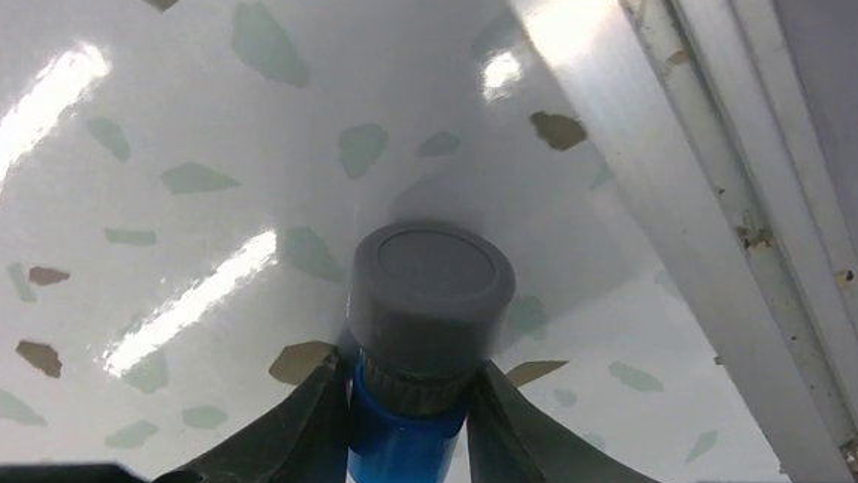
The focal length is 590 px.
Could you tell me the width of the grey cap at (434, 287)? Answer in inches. Around 1.1 inches, I'd say.
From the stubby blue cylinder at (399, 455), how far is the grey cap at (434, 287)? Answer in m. They're about 0.043 meters apart.
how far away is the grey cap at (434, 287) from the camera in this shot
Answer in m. I'd estimate 0.110 meters.
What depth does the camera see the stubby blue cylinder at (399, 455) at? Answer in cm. Estimated at 13.1 centimeters.
